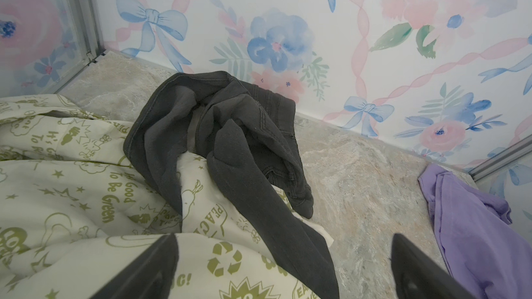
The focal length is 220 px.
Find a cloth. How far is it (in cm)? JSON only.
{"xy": [491, 261], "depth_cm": 45.1}
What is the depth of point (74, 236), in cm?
19.7
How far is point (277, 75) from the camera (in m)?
0.56
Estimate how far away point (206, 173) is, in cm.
27.7
